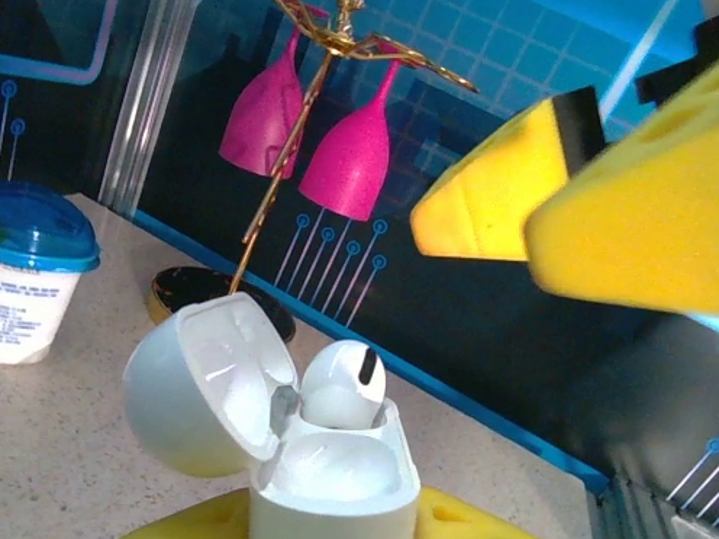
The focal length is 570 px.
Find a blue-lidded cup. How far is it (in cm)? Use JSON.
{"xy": [23, 247], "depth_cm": 35.7}
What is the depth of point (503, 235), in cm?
19.1
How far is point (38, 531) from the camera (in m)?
0.307
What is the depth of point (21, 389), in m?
0.393
